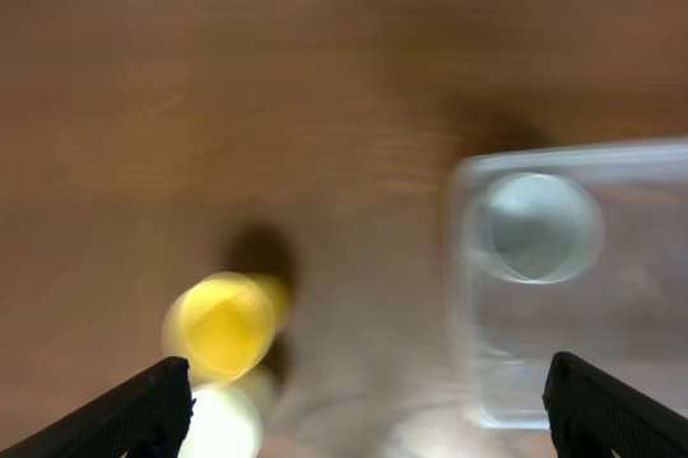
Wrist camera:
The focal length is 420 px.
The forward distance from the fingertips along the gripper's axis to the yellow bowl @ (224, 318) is 18.8 cm.
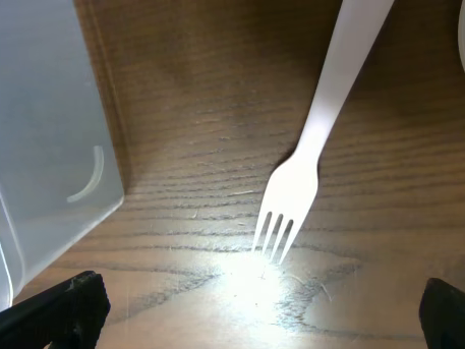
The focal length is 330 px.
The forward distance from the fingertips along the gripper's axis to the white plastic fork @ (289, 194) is 8.4 cm.
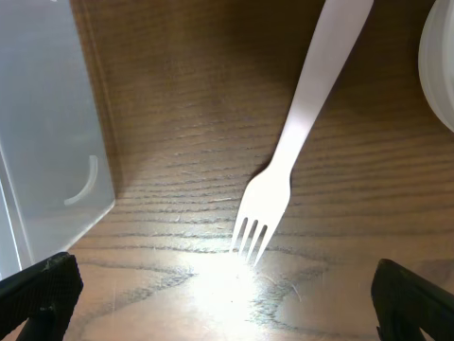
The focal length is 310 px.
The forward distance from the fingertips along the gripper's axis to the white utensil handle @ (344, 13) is 9.8 cm.
